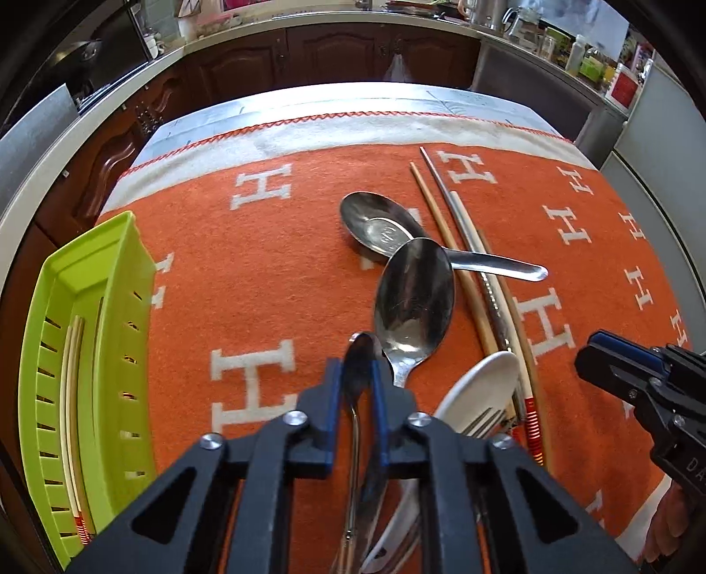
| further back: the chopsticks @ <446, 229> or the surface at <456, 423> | The chopsticks @ <446, 229> |
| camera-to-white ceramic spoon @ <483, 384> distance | 99 mm |
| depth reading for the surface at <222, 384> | 123 mm |
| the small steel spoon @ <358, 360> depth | 117 mm |
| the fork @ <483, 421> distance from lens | 97 mm |
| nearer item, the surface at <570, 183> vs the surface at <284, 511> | The surface at <284, 511> |
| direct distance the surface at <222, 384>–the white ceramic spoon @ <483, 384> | 124 mm |
